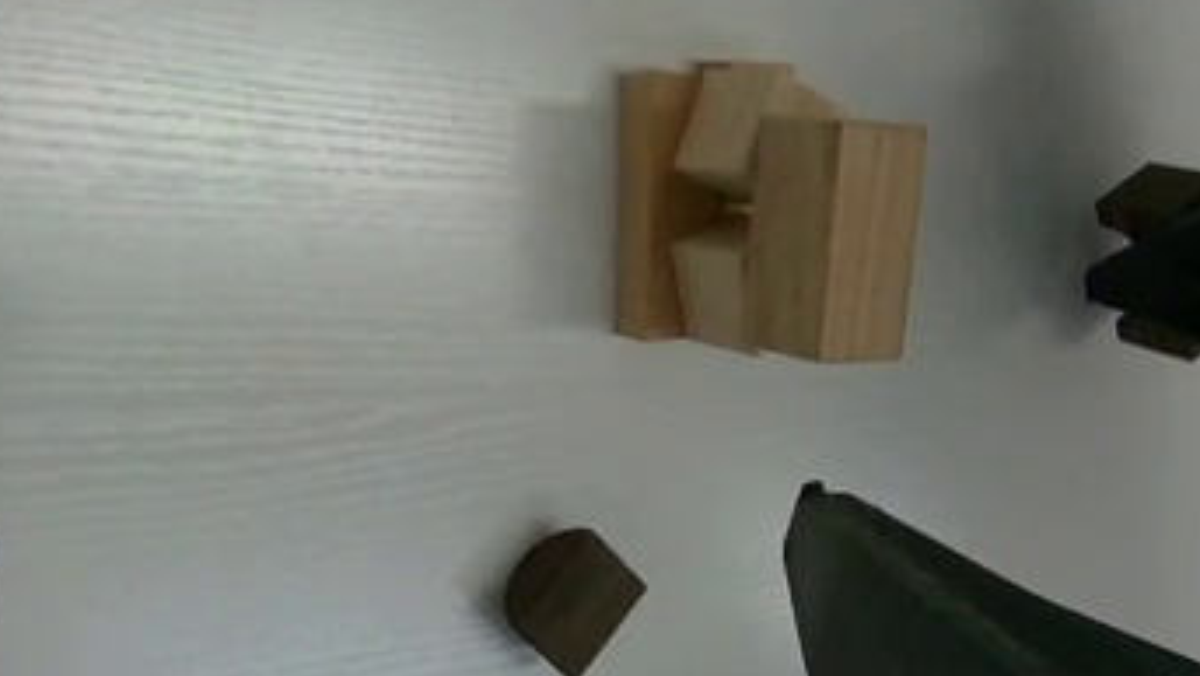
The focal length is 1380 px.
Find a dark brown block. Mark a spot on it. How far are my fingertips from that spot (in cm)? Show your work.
Where the fingertips would meet: at (374, 516), depth: about 14.9 cm
Dark brown block: at (568, 597), depth: about 38.1 cm
Ahead = object depth - fingertip depth = 38.1 - 14.9 = 23.2 cm
Right of the fingertips: about 4.3 cm
Down from the fingertips: about 5.1 cm
Total distance = sqrt(ahead^2 + right^2 + down^2) = sqrt(23.2^2 + 4.3^2 + 5.1^2) = 24.1 cm
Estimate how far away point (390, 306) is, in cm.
35.8
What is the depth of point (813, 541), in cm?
13.7
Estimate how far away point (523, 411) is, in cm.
38.4
